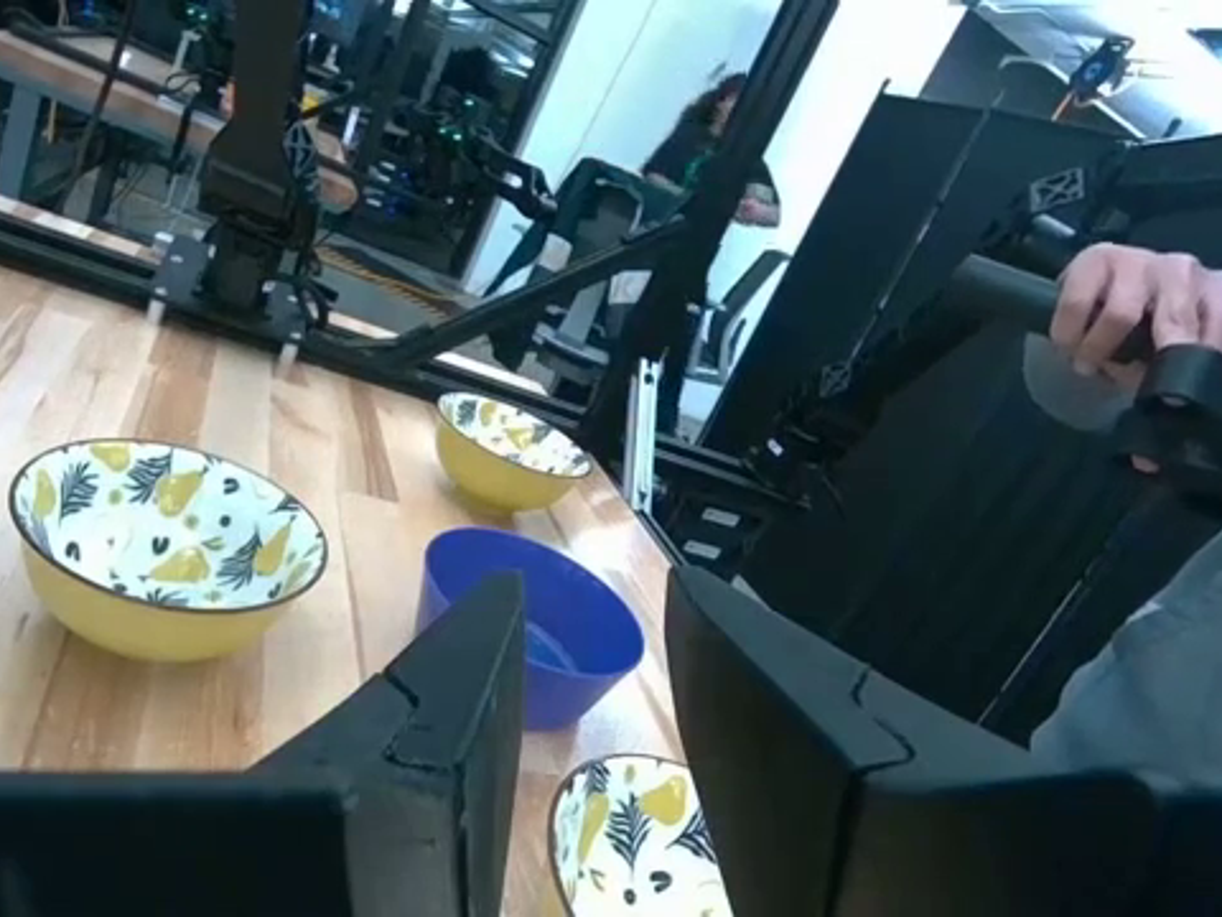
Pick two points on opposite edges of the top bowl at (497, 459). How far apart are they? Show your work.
True size: about 9.9 cm
Opposite edges: (439, 428), (565, 490)
Size in the image = sqrt((565 - 439)^2 + (490 - 428)^2) = 140 px
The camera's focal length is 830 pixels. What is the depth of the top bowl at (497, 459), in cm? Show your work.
Depth = focal length * true size / size in the image = 830 * 9.9 / 140 = 58.7 cm
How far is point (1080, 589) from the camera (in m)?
2.131
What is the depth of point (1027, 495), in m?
2.331
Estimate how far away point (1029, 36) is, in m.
3.852
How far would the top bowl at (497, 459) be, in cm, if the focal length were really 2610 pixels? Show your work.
Depth = focal length * true size / size in the image = 2610 * 9.9 / 140 = 184.6 cm
